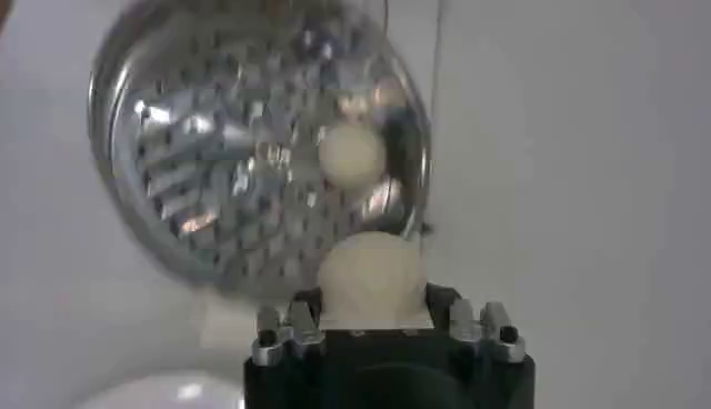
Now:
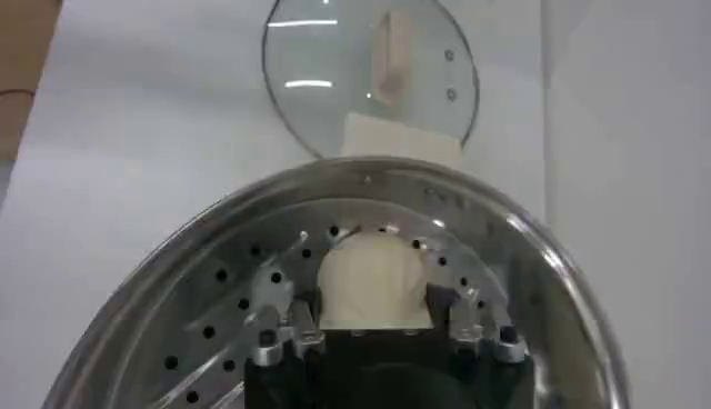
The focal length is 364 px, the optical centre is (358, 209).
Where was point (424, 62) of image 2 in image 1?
out of view
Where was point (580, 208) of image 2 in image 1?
[453, 96]
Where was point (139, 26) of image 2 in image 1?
out of view
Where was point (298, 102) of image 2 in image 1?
out of view
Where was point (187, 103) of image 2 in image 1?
out of view
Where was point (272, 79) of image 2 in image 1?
out of view
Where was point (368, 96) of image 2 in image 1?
out of view
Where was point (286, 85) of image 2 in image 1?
out of view
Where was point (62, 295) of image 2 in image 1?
[54, 73]
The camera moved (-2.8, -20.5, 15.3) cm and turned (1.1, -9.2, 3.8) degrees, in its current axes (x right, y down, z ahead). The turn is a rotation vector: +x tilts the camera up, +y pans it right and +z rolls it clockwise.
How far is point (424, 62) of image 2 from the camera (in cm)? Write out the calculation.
In image 1: out of view, so can't triangulate
Estimated depth: about 48.8 cm
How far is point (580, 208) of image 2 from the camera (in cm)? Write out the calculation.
In image 1: (453, 96)
Lens distortion: small
With the camera's turn undone = (453, 96) rotated by (-1.1, 9.2, -3.8) degrees = (510, 89)
Parallax in y = 89 - 208 = -119 px
Pixels from centre = 89 - 209 = -120 px
Depth = (focal length * move down - pixels from centre * move ahead) / parallax = (364 * (-20.5) - (-120) * 15.3) / (-119) = (-7462 - (-1836)) / (-119) = -5626 / (-119) = 47.3 cm
